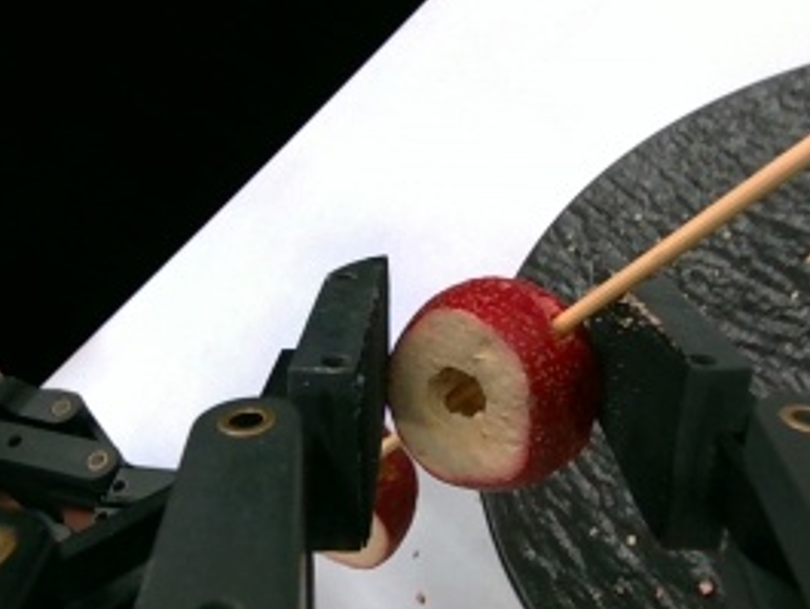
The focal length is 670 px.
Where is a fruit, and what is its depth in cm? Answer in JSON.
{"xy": [490, 377], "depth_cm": 8.9}
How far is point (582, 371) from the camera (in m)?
0.09
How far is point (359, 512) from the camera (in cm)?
7.5
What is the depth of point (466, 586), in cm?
19.8
